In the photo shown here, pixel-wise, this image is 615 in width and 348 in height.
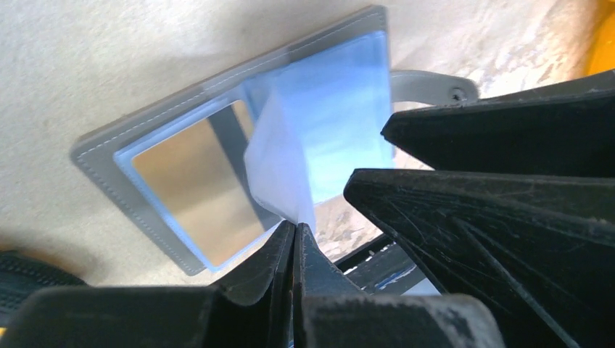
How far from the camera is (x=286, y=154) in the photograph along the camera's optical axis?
166 mm

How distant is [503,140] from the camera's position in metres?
0.11

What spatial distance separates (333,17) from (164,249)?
153mm

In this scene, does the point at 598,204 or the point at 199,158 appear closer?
the point at 598,204

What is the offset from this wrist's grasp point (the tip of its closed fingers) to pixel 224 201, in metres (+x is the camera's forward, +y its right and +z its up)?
(0.030, -0.042, 0.010)

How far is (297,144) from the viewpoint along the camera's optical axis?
174mm

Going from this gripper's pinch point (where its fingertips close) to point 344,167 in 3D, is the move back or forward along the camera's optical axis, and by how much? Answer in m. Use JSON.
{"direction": "forward", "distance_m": 0.052}

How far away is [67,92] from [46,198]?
0.05 m

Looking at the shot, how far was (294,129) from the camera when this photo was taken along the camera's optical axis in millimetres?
170

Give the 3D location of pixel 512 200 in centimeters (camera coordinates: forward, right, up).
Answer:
(7.3, 4.7, -0.6)

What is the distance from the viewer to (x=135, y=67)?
0.12 metres

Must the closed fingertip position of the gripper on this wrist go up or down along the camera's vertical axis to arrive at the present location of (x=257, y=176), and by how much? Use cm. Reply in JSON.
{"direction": "up", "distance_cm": 2.4}

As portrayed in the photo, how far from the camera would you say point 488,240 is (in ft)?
0.27

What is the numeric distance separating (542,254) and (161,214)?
0.526ft

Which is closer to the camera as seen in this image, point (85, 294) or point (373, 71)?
point (85, 294)

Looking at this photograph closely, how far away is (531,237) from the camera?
7.3 cm

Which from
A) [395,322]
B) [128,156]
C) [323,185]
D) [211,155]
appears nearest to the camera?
[395,322]

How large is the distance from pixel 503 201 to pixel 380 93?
0.403 ft

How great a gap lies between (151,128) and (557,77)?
0.37 meters

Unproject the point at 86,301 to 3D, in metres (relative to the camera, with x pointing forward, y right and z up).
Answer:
(0.031, -0.023, -0.013)

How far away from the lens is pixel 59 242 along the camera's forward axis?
0.464 feet

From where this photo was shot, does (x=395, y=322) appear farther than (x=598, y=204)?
No

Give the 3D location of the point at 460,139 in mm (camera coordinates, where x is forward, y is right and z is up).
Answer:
(117, 56, 14)

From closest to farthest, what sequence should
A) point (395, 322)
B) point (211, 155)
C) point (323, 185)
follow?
point (395, 322) < point (211, 155) < point (323, 185)

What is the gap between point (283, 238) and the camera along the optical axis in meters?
0.12

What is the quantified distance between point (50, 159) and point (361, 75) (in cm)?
14.9

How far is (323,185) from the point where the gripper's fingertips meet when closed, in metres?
0.06
